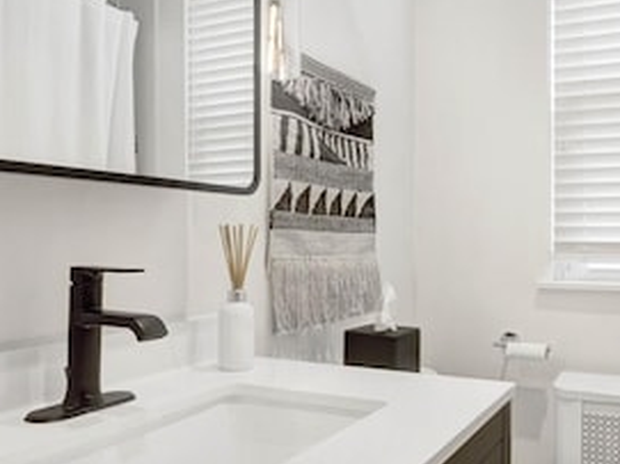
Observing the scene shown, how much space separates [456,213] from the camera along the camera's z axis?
2.15 metres

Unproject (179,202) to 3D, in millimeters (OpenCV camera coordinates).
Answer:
(-223, -52, 1243)

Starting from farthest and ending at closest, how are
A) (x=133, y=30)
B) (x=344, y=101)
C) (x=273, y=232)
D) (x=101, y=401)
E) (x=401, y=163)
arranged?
(x=401, y=163) → (x=344, y=101) → (x=273, y=232) → (x=133, y=30) → (x=101, y=401)

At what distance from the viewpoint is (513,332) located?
6.67ft

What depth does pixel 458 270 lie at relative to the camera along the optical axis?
2.15 m

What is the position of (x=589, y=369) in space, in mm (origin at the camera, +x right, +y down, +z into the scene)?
(857, 421, 1906)

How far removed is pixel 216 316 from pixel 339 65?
81 cm

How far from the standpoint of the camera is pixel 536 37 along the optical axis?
2.02 m

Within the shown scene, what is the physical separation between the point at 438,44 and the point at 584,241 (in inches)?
32.5

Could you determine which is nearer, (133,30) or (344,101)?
(133,30)

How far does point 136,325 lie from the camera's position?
872 mm

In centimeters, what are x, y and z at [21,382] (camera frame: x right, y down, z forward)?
(-36, 20, 93)

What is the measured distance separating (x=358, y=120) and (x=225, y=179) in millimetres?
632

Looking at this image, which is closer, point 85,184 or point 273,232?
point 85,184

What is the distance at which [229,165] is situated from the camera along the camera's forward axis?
1.29 metres

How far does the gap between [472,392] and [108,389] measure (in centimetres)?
53

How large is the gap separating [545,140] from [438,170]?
14.7 inches

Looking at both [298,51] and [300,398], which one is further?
[298,51]

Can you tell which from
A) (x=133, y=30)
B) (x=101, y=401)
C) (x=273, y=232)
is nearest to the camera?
(x=101, y=401)

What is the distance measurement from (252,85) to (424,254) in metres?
1.07

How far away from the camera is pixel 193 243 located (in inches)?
50.0

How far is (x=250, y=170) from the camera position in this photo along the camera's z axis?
1.34 meters

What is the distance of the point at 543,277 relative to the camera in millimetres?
1992
